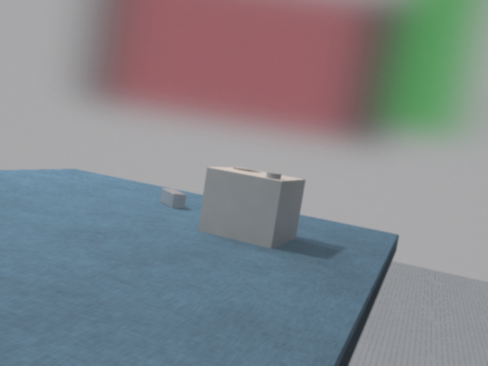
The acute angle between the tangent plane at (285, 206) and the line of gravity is 0 degrees.
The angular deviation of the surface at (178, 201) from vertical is 0 degrees.
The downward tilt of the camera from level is 5 degrees.
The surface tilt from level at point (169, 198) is 89 degrees.
